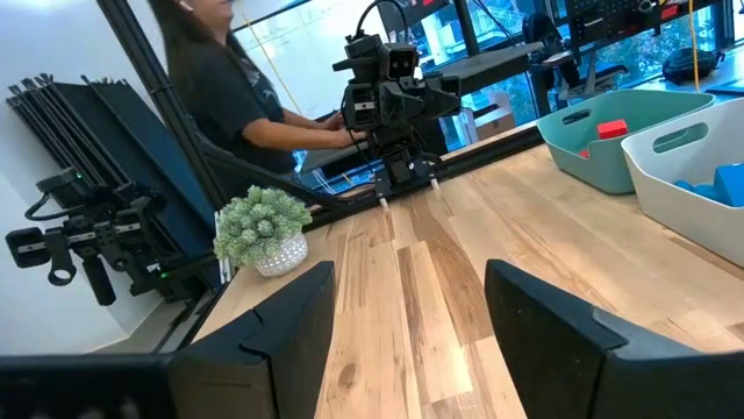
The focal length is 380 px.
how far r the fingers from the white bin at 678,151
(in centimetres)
44.3 centimetres
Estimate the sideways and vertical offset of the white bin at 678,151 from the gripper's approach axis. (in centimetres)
right: 31.5 centimetres and down: 2.8 centimetres
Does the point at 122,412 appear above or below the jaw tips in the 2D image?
below
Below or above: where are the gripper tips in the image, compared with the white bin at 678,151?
below
